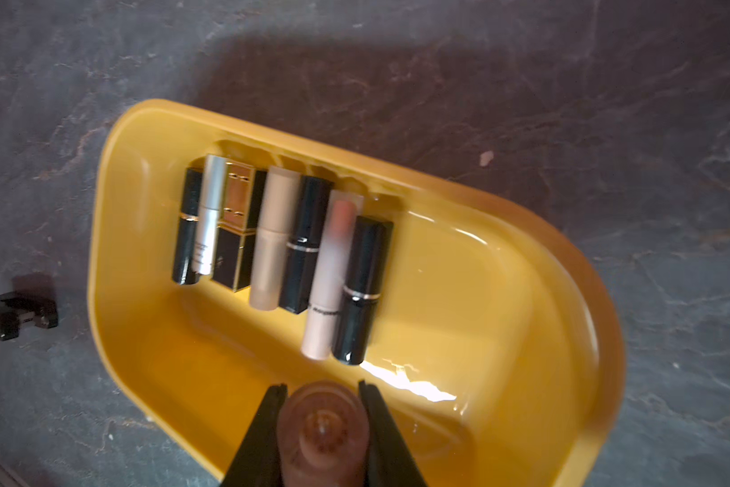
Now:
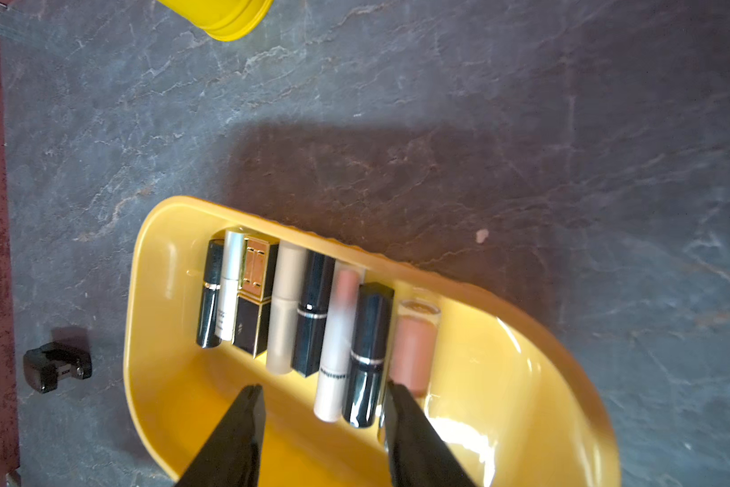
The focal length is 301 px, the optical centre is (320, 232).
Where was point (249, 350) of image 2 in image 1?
[229, 284]
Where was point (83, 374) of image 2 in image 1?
[48, 324]
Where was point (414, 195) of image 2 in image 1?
[415, 116]
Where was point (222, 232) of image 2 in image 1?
[202, 159]
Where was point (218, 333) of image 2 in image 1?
[196, 268]
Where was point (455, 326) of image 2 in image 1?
[451, 254]
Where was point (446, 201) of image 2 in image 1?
[450, 121]
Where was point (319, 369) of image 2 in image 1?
[308, 306]
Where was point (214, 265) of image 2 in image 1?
[193, 194]
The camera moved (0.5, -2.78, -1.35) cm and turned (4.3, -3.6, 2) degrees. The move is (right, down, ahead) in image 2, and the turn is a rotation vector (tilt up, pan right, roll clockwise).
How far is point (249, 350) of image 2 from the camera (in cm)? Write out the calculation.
In image 1: (229, 284)
Lens distortion: small, but non-square pixels can throw off triangulation
Depth ≈ 20.7 cm
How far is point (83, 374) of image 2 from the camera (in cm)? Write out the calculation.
In image 1: (48, 324)
Lens distortion: small, but non-square pixels can throw off triangulation
Depth ≈ 36.5 cm
